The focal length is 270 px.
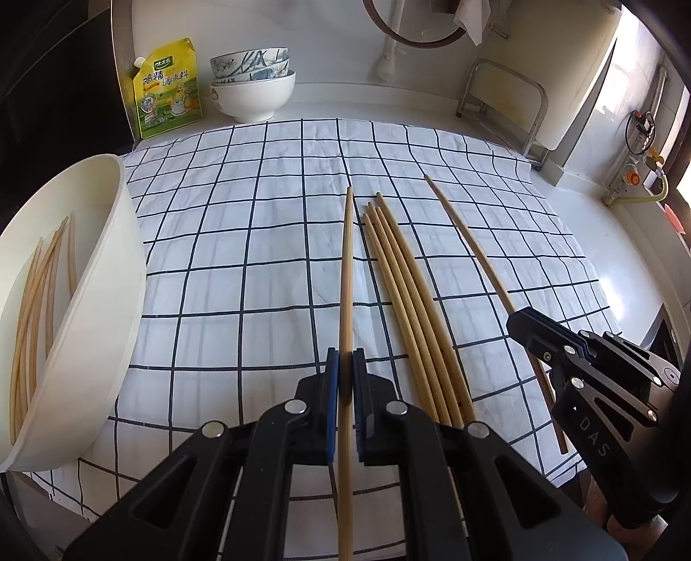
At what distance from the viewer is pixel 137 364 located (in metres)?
0.132

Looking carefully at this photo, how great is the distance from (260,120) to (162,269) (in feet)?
0.973

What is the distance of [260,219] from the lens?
0.695ft

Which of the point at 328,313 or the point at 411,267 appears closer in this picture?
the point at 328,313

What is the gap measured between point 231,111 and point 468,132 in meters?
0.433

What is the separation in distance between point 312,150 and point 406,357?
253 mm

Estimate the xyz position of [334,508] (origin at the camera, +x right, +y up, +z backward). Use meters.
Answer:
(-0.005, -0.116, -0.105)

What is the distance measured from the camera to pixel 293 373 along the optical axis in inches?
5.78

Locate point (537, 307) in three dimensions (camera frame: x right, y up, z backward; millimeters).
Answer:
(173, -17, -193)

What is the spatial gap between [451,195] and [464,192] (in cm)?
2.6

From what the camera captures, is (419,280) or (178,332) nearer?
(178,332)

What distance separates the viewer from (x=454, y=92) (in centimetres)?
42.8

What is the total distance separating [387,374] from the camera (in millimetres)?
154

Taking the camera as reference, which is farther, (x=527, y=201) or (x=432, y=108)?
(x=432, y=108)

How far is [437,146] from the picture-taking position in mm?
317

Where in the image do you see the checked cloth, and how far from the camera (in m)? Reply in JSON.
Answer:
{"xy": [259, 215], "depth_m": 0.214}

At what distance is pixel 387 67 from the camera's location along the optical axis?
363 millimetres

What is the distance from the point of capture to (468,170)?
308 millimetres
